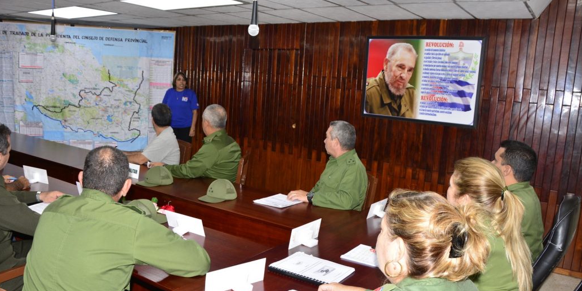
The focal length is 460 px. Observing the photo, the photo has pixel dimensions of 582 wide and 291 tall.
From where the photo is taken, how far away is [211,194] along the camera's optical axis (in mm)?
3105

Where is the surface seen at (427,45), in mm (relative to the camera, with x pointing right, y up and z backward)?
(1445, 1060, -4853)

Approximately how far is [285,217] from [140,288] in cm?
96

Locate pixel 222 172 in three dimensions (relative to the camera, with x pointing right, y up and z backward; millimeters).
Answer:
(-598, -238, -3990)

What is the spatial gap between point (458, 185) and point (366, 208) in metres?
1.17

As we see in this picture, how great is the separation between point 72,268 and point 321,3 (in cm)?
336

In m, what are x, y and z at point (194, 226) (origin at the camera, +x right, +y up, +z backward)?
(-0.53, -0.44, -2.50)

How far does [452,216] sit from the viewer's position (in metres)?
1.25

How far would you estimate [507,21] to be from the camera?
175 inches

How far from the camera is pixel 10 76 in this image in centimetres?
620

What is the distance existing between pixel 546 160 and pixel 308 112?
9.05 ft

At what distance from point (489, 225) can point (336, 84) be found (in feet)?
13.0

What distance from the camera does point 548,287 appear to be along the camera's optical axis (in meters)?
4.10

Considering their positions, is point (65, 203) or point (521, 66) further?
point (521, 66)

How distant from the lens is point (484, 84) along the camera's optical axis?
462 cm

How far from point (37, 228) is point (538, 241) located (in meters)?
2.60

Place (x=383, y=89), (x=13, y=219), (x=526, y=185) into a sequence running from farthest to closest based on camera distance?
(x=383, y=89), (x=526, y=185), (x=13, y=219)

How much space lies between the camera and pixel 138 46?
6799 millimetres

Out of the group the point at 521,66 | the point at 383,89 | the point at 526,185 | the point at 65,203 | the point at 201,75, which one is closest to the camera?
the point at 65,203

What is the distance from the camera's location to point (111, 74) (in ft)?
21.9

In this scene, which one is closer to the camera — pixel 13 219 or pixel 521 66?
pixel 13 219

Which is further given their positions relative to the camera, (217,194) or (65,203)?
(217,194)

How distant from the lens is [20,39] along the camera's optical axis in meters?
6.16
